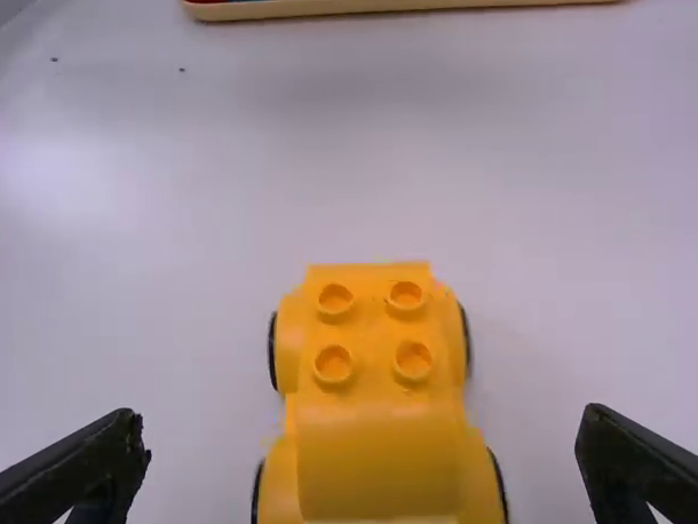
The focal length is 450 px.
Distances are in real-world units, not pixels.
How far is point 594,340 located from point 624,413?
0.027 m

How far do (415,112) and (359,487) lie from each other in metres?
0.221

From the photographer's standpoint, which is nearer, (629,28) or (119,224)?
(119,224)

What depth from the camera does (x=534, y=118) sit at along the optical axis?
251 millimetres

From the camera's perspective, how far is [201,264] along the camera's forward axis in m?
0.193

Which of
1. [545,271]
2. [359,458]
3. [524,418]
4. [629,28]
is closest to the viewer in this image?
[359,458]

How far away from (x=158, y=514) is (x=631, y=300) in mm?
178

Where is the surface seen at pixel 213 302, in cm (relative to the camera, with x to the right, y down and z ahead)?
(-5.4, 1.6, 18.0)

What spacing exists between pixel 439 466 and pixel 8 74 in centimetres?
39.2

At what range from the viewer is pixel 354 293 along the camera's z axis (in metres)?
0.107

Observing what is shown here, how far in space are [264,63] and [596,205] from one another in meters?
0.232

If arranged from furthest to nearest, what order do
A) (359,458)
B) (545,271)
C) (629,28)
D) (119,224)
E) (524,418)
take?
1. (629,28)
2. (119,224)
3. (545,271)
4. (524,418)
5. (359,458)

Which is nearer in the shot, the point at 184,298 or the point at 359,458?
the point at 359,458

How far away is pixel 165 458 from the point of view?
0.461 ft

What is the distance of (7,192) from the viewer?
9.21 inches

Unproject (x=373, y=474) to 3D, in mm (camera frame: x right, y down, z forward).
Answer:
(5, 42, 87)

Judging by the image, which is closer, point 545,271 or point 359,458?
point 359,458

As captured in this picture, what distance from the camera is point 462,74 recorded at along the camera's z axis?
28.7 centimetres

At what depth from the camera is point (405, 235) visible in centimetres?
19.8

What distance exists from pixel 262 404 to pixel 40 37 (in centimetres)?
38.2

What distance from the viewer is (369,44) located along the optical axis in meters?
0.324

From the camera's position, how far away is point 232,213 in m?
0.213

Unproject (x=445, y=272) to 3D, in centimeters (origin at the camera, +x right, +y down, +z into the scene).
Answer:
(3.9, 0.4, 18.3)
